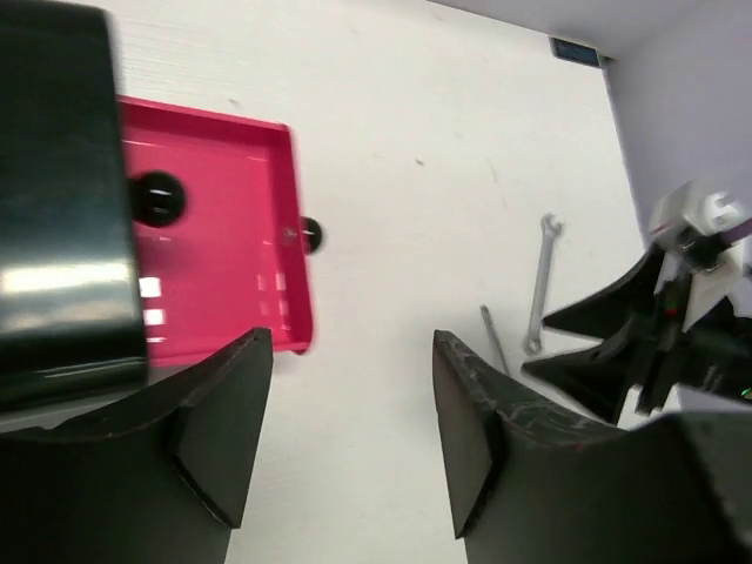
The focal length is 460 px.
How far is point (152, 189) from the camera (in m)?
0.236
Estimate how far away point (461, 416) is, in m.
0.104
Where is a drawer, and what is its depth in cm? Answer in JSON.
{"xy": [235, 259], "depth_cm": 33.8}
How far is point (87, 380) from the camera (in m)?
0.200
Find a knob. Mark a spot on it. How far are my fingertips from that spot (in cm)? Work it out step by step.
Where the fingertips would meet: pixel (350, 338), depth ~ 14.9 cm
Knob: pixel (309, 234), depth ~ 35.1 cm
Ahead = object depth - fingertip depth = 35.1 - 14.9 = 20.2 cm
Right of the fingertips ~ -3.8 cm
Down from the fingertips ~ -5.6 cm
Total distance = sqrt(ahead**2 + right**2 + down**2) = sqrt(20.2**2 + (-3.8)**2 + (-5.6)**2) = 21.3 cm
